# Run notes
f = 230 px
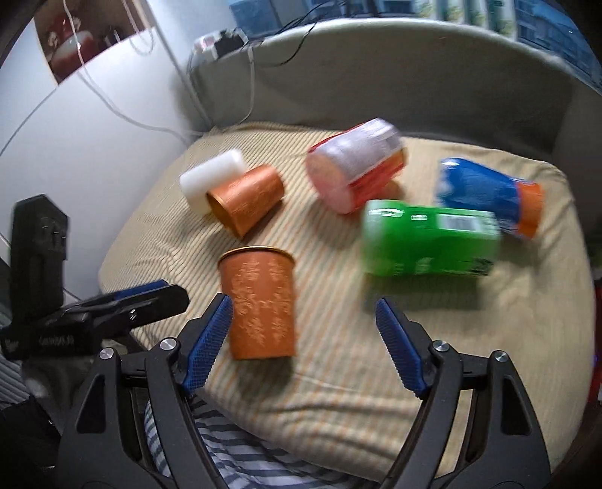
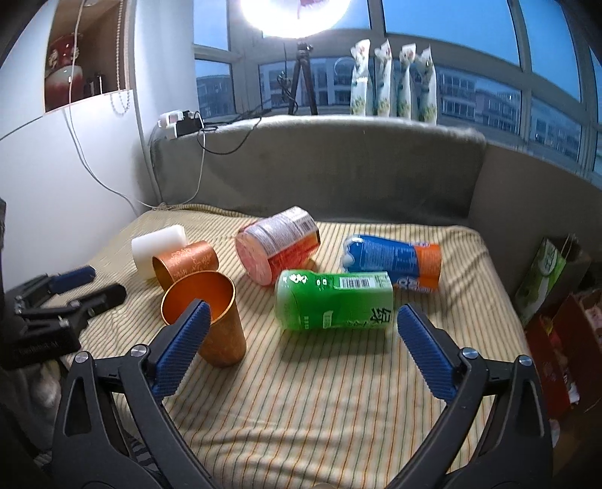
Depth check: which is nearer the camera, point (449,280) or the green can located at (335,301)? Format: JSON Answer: {"estimate": "green can located at (335,301)"}
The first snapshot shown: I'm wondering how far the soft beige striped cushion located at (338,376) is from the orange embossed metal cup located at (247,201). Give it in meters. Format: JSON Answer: {"estimate_m": 0.200}
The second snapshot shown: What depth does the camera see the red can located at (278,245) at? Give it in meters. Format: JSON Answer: {"estimate_m": 0.279}
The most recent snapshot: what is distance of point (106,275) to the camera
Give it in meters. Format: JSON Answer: {"estimate_m": 0.336}
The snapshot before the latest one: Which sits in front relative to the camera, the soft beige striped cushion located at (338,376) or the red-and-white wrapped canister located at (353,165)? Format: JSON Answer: {"estimate": "soft beige striped cushion"}
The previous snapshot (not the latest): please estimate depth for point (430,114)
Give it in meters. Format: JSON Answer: {"estimate_m": 0.320}
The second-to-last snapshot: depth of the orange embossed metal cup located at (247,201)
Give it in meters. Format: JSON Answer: {"estimate_m": 0.253}
